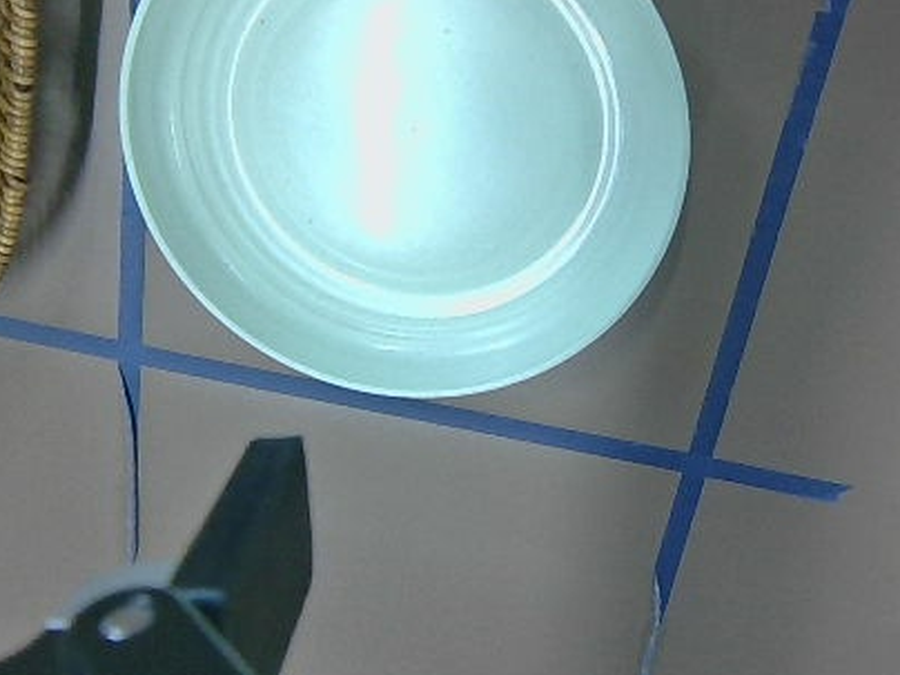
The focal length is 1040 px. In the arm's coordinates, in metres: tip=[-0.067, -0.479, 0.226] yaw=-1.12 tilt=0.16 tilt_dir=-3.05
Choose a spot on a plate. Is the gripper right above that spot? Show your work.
Plate: pixel (404, 110)
Where the gripper would land: (624, 99)
Error right in the picture ≈ -0.080 m
Error up in the picture ≈ -0.006 m
Picture right, in the arm's axes = (cos(yaw), sin(yaw)) = (cos(-1.12), sin(-1.12)) = (0.436, -0.900)
Picture up, in the arm's axes = (-sin(yaw), cos(yaw)) = (0.900, 0.436)
Move = error right * picture right + error up * picture up = -0.080 * (0.436, -0.900) + (-0.006) * (0.900, 0.436) = (-0.040, 0.069) m
Goal = tip + move = (-0.067, -0.479) + (-0.040, 0.069) = (-0.107, -0.410) m
Distance to move = sqrt((-0.040)^2 + 0.069^2) = 0.080 m
Lined up (within 0.02 m)? 0.080 >= 0.02, so no
